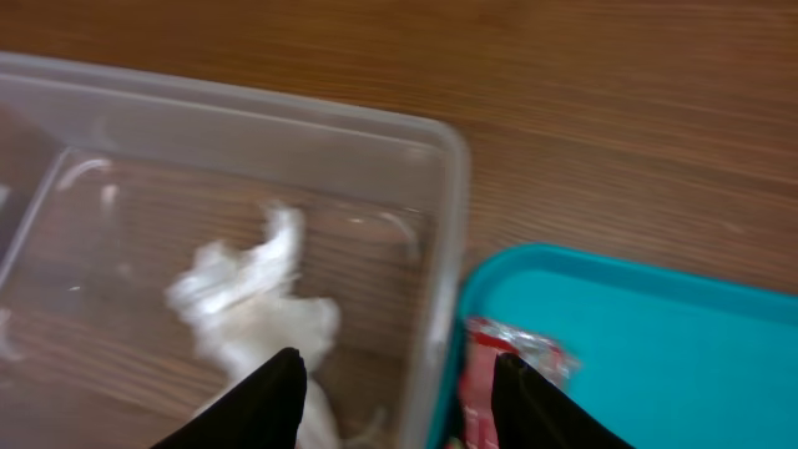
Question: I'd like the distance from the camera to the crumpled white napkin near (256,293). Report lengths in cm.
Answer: Approx. 26.0 cm.

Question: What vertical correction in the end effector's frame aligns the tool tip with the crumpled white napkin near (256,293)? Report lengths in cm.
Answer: Down: 8.2 cm.

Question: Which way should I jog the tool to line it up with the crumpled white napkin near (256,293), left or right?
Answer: Left.

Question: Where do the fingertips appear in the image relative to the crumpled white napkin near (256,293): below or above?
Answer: Below.

